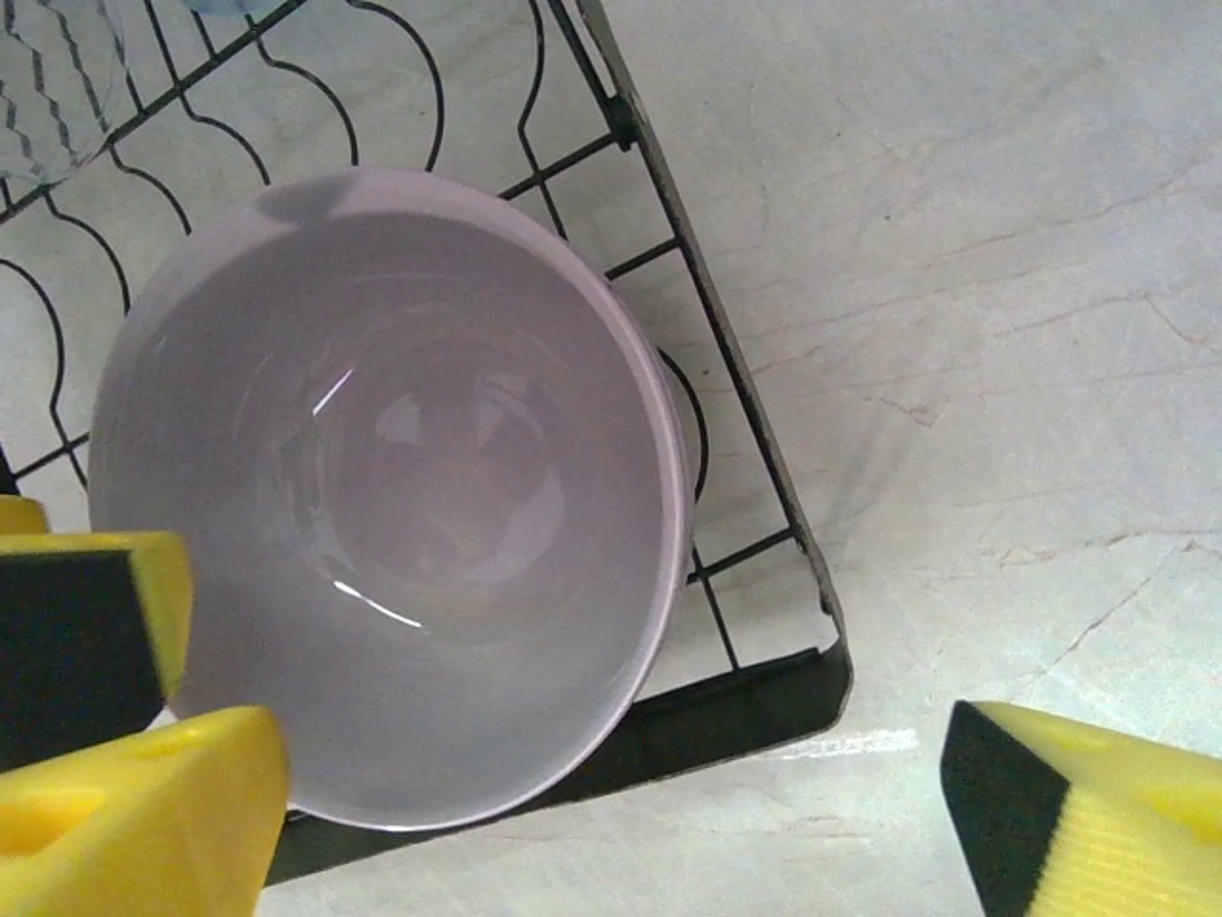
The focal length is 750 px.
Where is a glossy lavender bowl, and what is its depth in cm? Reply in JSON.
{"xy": [396, 419], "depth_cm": 24.3}
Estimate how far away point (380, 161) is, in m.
0.265
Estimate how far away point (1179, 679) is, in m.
0.211
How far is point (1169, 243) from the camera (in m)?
0.201
